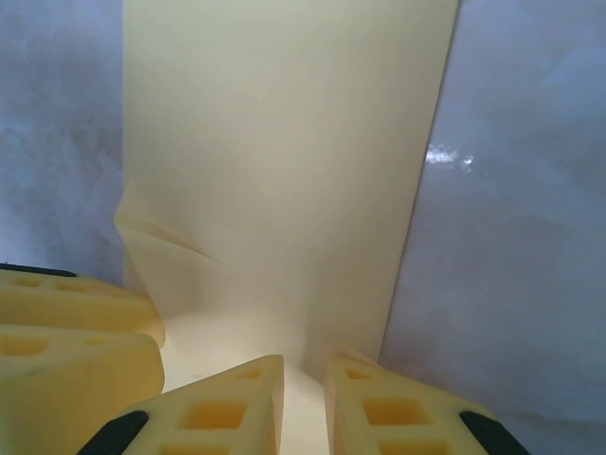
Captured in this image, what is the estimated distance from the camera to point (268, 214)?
96 mm

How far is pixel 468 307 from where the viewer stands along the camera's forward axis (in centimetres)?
7.6

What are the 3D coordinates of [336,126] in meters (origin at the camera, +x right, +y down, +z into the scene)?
(0.007, -0.023, 0.083)

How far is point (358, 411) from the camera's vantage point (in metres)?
0.06

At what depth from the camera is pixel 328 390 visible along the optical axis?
0.277ft

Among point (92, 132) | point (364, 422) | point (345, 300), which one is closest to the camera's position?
point (364, 422)

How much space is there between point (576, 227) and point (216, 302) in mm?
89

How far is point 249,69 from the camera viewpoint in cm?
9.1

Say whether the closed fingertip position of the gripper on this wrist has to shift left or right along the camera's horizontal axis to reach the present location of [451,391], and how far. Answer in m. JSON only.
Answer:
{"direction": "right", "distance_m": 0.031}

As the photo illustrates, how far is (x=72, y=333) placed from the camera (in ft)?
0.28

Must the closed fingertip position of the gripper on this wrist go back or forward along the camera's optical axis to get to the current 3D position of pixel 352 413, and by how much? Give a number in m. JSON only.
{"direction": "back", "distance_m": 0.030}

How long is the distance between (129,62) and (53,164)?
0.06 m

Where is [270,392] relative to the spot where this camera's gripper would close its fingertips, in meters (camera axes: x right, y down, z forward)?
(-0.007, -0.005, -0.023)

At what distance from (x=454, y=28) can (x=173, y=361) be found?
0.12m

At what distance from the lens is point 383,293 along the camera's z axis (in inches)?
3.31

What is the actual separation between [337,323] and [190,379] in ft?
0.20

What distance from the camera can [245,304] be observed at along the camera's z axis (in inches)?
4.13

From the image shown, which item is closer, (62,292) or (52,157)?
(62,292)

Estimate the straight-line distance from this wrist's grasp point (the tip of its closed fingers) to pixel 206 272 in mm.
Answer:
41

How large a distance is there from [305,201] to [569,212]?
2.08 inches

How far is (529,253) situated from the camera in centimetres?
6.8

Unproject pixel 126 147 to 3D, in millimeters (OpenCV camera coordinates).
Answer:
(-57, -27, 118)

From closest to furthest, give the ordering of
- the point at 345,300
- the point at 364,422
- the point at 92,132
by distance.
1. the point at 364,422
2. the point at 345,300
3. the point at 92,132

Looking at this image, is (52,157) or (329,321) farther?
(52,157)

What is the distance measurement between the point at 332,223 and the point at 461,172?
30 millimetres

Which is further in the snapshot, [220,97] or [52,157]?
[52,157]

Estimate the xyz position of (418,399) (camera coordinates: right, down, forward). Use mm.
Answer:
(21, 31, 68)
